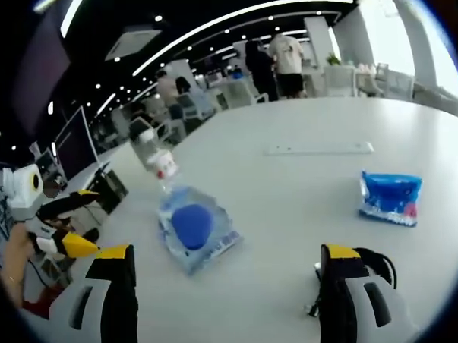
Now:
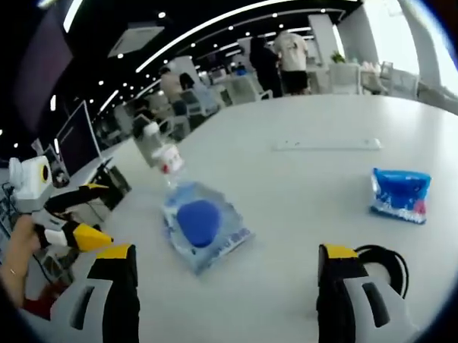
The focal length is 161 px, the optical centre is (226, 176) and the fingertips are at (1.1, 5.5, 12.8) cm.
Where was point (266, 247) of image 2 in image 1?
[256, 249]
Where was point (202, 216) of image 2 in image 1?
[195, 220]
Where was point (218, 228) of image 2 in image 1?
[210, 231]
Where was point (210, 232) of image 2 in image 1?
[202, 235]
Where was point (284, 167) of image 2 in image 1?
[275, 171]
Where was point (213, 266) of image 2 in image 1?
[206, 268]
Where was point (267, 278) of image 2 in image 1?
[257, 280]
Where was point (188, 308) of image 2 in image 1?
[183, 308]
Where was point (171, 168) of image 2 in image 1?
[165, 174]
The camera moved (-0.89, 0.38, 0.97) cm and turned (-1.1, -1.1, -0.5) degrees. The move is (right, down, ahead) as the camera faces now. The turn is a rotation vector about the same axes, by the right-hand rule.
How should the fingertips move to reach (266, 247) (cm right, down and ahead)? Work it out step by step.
Same point in image 1: (256, 249)
Lens distortion: small
With the camera's turn undone = (256, 249) rotated by (1.1, 1.1, 0.5) degrees = (258, 246)
Shift in x = 258 - 266 = -8 px, too small to triangulate
Depth ≈ 20.3 cm
Right of the camera ≈ 5.6 cm
Down from the camera ≈ 9.7 cm
Offset = (right, down, depth) - fingertips = (5.6, 9.7, 20.3) - (1.1, 5.5, 12.8) = (4.5, 4.2, 7.5) cm
If I closed now, would that point be between the fingertips? no
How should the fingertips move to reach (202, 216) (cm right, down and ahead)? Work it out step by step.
Same point in image 1: (195, 220)
Lens distortion: small
With the camera's turn undone = (195, 220) rotated by (1.1, 1.1, 0.5) degrees = (198, 216)
Shift in x = 198 - 202 = -4 px, too small to triangulate
Depth ≈ 27.5 cm
Right of the camera ≈ -4.2 cm
Down from the camera ≈ 7.0 cm
Offset = (right, down, depth) - fingertips = (-4.2, 7.0, 27.5) - (1.1, 5.5, 12.8) = (-5.3, 1.5, 14.7) cm
If I closed now, would that point be between the fingertips? no
